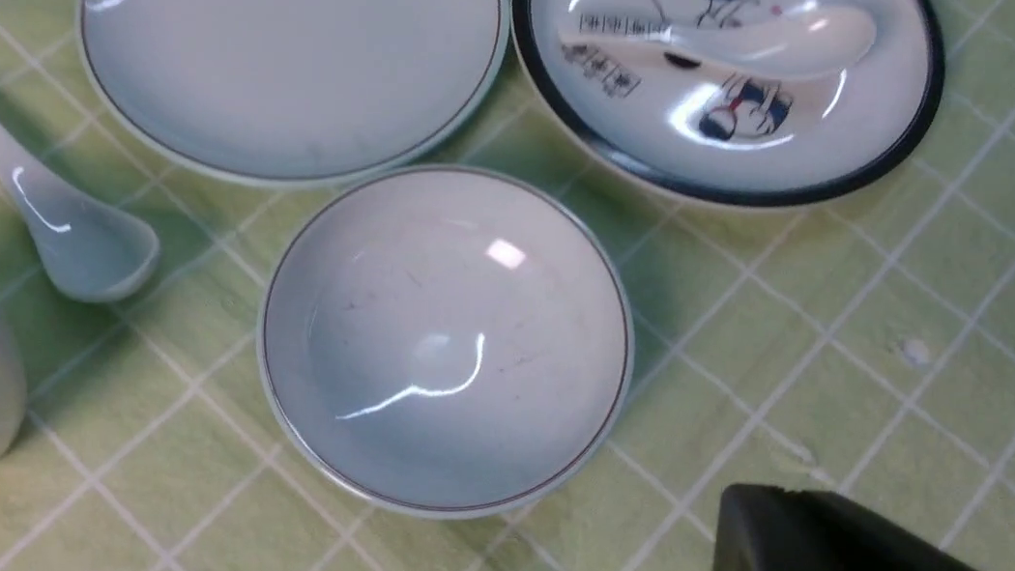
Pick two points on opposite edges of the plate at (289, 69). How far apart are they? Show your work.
Real size ≈ 16.5 cm
Opposite edges: (89, 72), (495, 72)
Apparent size = 495 − 89 = 406 px
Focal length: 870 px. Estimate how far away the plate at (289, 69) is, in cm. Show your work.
Distance from the camera = focal length × real size / apparent size = 870 × 16.5 / 406 = 35.4 cm
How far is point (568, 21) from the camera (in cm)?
39.2
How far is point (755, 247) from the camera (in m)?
0.363
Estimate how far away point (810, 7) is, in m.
0.408
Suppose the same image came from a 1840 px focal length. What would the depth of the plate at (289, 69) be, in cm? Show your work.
Distance from the camera = focal length × real size / apparent size = 1840 × 16.5 / 406 = 74.8 cm
